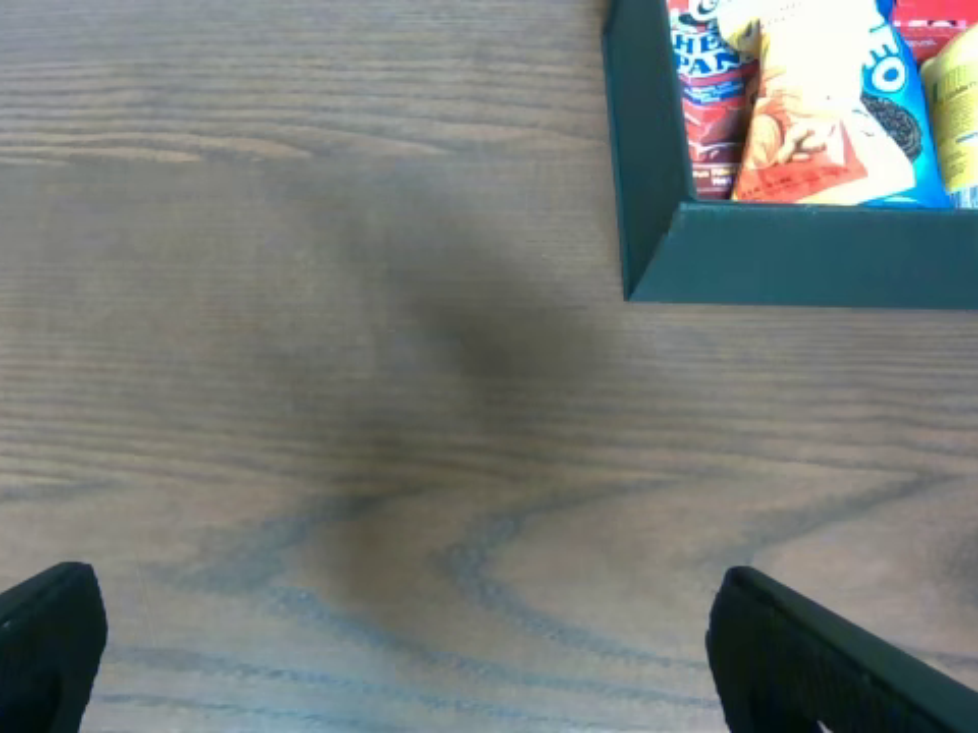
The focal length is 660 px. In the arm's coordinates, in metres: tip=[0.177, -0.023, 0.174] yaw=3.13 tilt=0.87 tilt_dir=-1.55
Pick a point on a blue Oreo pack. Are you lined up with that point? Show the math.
Blue Oreo pack: at (891, 78)
Going straight down, the gripper lands at: (414, 636)
Gap right in the picture: about 0.199 m
Gap up in the picture: about 0.213 m
Picture right, in the arm's axes = (cos(yaw), sin(yaw)) = (cos(3.13), sin(3.13)) = (-1.000, 0.012)
Picture up, in the arm's axes = (-sin(yaw), cos(yaw)) = (-0.012, -1.000)
Move = gap right * picture right + gap up * picture up = 0.199 * (-1.000, 0.012) + 0.213 * (-0.012, -1.000) = (-0.202, -0.211) m
Target = tip + move = (0.177, -0.023) + (-0.202, -0.211) = (-0.025, -0.234) m
Distance to move = sqrt((-0.202)^2 + (-0.211)^2) = 0.292 m
Lined up (within 0.02 m)? 0.292 >= 0.02, so no
